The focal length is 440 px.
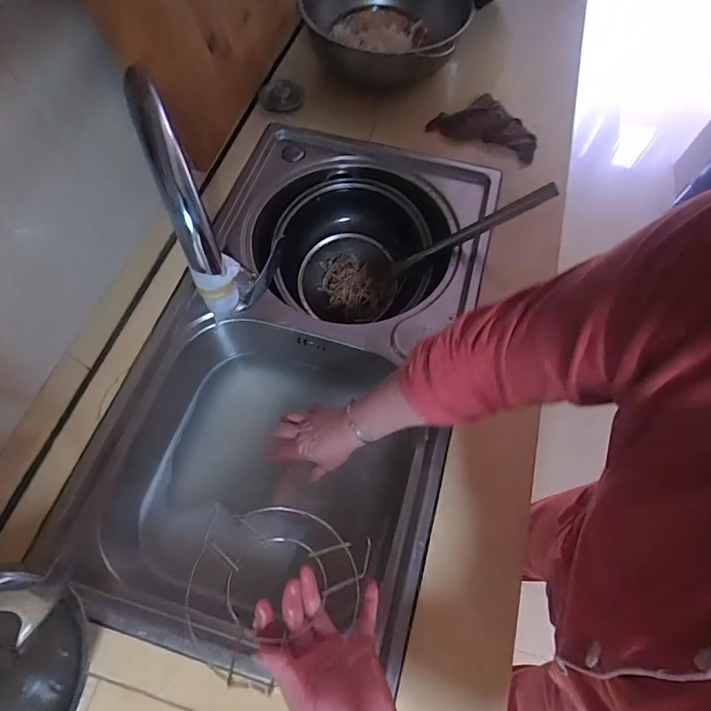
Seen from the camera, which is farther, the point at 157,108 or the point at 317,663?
the point at 317,663

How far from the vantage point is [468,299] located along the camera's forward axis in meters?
0.648

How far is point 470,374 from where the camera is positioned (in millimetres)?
395

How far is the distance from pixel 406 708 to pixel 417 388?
32.5 cm

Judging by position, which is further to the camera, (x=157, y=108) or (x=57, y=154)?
(x=57, y=154)

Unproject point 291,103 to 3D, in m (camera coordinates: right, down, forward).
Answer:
(-0.114, -0.449, 0.782)

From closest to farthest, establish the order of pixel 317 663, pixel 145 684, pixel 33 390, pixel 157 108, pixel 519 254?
pixel 157 108 < pixel 317 663 < pixel 145 684 < pixel 33 390 < pixel 519 254

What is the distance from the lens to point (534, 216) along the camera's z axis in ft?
2.038

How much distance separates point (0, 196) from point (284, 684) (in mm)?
522

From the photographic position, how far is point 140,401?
0.598m

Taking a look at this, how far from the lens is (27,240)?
1.560 ft

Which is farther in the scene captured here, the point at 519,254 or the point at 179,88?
the point at 519,254

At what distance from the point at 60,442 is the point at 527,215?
668mm

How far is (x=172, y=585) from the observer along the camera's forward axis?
0.562 metres

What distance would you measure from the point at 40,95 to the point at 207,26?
216 mm

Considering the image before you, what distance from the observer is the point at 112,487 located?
0.563 meters

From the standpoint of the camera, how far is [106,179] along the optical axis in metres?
0.477

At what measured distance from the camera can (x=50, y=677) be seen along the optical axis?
0.439 m

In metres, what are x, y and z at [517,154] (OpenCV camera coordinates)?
(0.270, -0.335, 0.732)

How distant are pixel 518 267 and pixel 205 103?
520mm

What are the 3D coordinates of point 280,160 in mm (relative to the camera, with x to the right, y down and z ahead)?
(-129, -337, 761)

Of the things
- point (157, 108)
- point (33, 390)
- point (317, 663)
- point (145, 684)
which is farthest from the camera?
point (33, 390)

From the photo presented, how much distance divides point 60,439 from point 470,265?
23.14 inches
